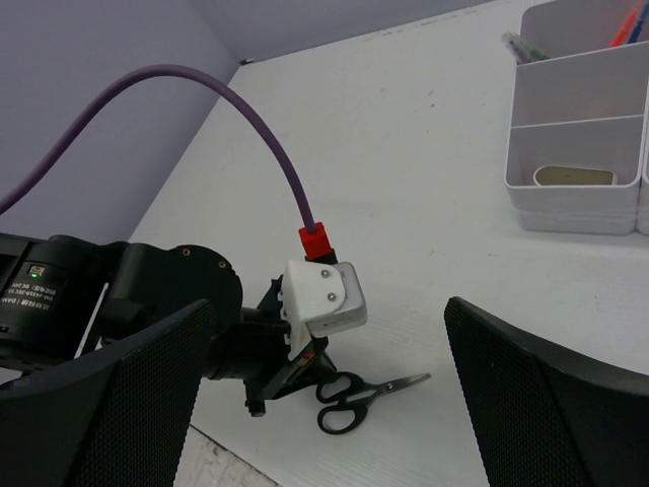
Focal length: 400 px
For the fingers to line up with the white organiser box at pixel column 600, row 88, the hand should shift 22.4 centimetres to the right.
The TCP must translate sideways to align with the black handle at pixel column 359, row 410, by 2.7 centimetres to the right.
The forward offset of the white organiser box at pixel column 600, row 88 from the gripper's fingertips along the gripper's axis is 23.0 centimetres.
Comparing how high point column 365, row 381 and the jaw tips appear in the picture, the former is lower.
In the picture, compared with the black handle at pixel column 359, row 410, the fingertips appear higher.
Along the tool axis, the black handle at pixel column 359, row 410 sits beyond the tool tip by 4.1 centimetres.
